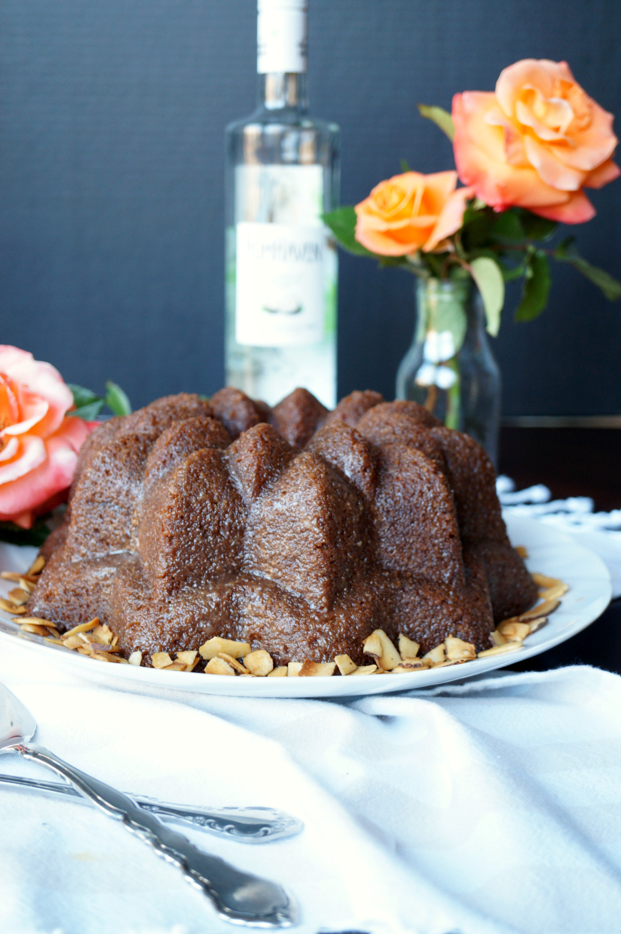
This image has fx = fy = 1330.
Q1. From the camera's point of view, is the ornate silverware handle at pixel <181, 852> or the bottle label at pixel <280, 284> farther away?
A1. It's the bottle label.

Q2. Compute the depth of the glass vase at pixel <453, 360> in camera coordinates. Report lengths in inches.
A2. Roughly 35.1 inches from the viewpoint.

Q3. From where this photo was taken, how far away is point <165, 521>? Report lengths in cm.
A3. 64.3 centimeters or so.

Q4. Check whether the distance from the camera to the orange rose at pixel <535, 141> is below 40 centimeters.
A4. no

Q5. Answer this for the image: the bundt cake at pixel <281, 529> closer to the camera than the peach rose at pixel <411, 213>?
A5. yes

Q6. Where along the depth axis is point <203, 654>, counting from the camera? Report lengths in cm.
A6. Point <203, 654> sits about 63.2 centimeters away.

